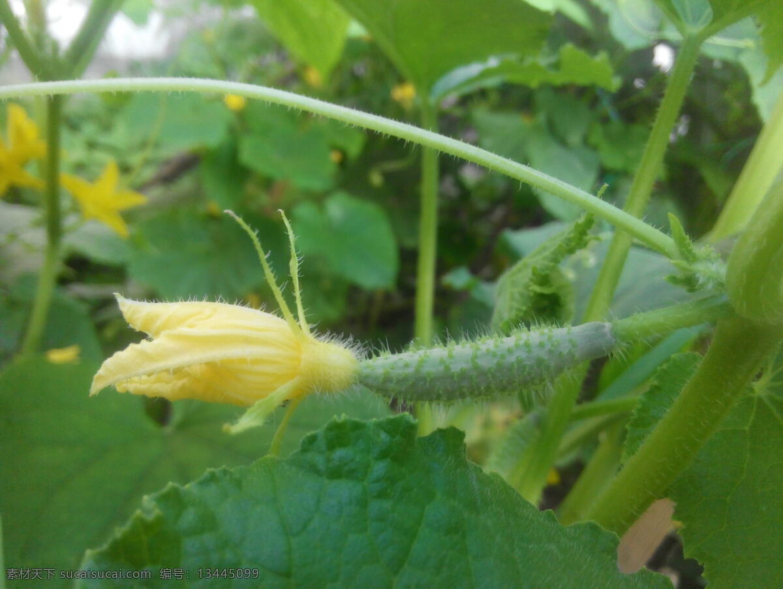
I need the actual distance from the yellow flower petal at [192, 317] to point [21, 308], not the on-screen one. Use m. -> 0.127 m
Depth-wise, the thick green stem at [610, 269] or the young cucumber: which comes first? -> the young cucumber
Out of the yellow flower petal at [192, 317] and the green leaf in background at [530, 73], which one is the farther away? -> the green leaf in background
Give me the range from the camera to the yellow cucumber flower at [228, 352]. Use m. -> 0.125 m
Can you tell if point [462, 52] is closer to the camera than point [541, 362]? -> no
